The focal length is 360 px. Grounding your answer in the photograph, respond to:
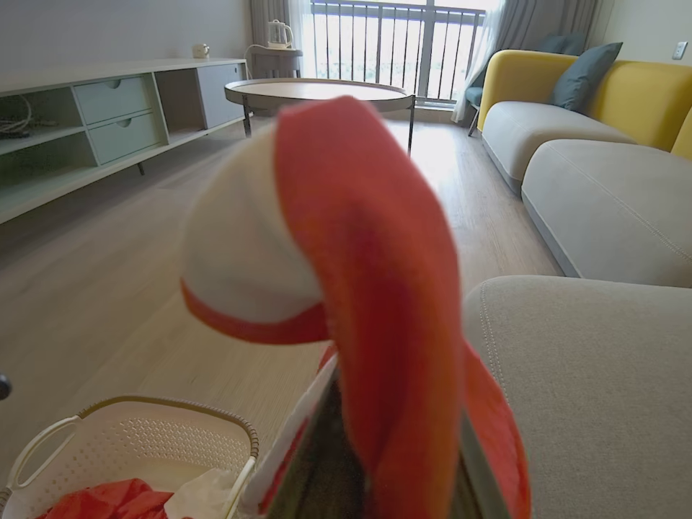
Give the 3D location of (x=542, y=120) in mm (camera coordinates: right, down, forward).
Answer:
(985, -698, 1708)

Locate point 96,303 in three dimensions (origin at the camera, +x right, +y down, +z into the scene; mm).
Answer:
(-692, 125, 1074)

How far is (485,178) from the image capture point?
1998 millimetres

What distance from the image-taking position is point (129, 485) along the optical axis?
586 millimetres

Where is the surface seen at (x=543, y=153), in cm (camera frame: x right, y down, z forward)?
(79.8, -42.8, 138.2)

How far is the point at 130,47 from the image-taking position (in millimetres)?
2094

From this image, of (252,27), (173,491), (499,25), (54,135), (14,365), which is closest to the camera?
(173,491)

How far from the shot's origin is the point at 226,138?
2674 mm

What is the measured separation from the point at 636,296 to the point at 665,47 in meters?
2.396

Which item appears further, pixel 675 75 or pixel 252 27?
pixel 252 27

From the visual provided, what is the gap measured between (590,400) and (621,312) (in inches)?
6.42

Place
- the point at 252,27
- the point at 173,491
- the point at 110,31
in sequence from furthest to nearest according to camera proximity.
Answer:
the point at 252,27 → the point at 110,31 → the point at 173,491

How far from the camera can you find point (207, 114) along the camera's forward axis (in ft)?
6.921

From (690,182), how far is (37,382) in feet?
5.515

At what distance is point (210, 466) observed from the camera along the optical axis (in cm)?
60.3

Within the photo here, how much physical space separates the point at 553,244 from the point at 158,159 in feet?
7.103

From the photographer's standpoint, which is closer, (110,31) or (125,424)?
(125,424)

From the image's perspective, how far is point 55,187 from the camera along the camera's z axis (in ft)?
4.391

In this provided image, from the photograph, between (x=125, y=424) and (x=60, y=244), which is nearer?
(x=125, y=424)

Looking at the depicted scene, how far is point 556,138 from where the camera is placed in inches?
60.96

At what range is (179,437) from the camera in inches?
23.74

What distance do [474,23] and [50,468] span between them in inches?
157.36

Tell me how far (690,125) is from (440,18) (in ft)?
8.807
